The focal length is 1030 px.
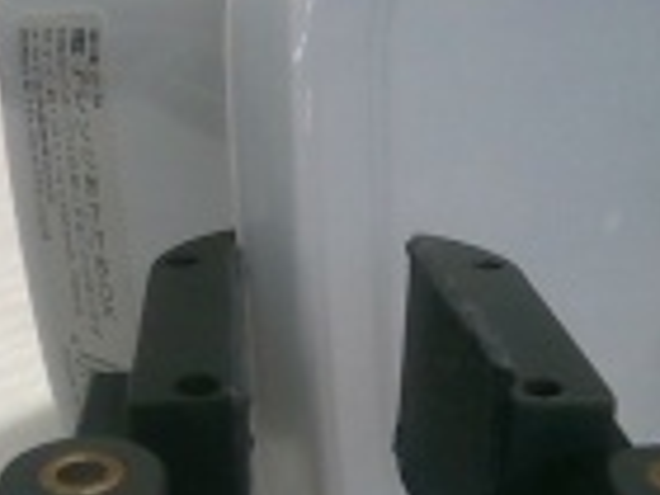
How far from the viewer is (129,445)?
7.4 centimetres

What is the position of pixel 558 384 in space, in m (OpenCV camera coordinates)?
(0.018, 0.011, 0.082)

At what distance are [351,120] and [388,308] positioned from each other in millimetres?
24

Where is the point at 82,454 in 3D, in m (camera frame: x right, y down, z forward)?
(-0.018, 0.015, 0.072)

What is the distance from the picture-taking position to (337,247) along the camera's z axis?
11.2 cm

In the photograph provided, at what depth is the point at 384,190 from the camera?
117 mm

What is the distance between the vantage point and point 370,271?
118 mm

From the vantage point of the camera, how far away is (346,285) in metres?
0.115

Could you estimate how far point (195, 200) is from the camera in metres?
0.137

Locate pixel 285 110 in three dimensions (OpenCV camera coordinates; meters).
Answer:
(-0.005, -0.014, 0.107)

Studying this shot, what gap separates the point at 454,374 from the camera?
92 mm

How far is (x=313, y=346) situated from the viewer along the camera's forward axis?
4.49 inches

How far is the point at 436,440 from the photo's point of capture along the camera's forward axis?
9.5 cm
